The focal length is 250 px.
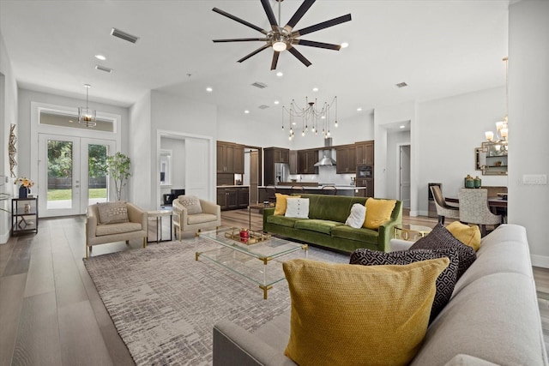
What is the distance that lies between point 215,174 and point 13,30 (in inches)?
188

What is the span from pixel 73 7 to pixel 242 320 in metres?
4.39

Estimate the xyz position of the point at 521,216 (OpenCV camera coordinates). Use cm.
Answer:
(324, 44, 329)

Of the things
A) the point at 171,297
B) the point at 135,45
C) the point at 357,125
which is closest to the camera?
the point at 171,297

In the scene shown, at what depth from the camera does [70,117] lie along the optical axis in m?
7.19

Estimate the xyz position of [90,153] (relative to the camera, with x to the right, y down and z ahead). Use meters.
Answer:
(-5.47, -0.87, 7.46)

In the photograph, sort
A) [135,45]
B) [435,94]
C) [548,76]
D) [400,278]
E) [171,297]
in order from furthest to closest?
[435,94] > [135,45] > [548,76] > [171,297] > [400,278]

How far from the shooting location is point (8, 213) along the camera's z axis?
4.62 metres

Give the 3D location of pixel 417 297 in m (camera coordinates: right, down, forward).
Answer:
(0.41, 0.33, 0.73)

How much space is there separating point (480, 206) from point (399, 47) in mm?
3043

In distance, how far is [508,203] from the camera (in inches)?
134

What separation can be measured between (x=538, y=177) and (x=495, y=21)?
2.30 metres

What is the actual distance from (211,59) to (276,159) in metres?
5.39

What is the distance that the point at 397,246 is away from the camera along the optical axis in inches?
80.4

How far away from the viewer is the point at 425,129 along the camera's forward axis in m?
7.19

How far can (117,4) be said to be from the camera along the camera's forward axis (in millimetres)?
3275

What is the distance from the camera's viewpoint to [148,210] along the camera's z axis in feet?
21.0

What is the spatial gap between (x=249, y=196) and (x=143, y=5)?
6.79 meters

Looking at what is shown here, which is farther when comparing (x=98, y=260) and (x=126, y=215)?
(x=126, y=215)

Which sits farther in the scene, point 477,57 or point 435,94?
point 435,94

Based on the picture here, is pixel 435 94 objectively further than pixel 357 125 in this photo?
No

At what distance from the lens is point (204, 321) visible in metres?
2.04

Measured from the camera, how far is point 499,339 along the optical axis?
19.6 inches
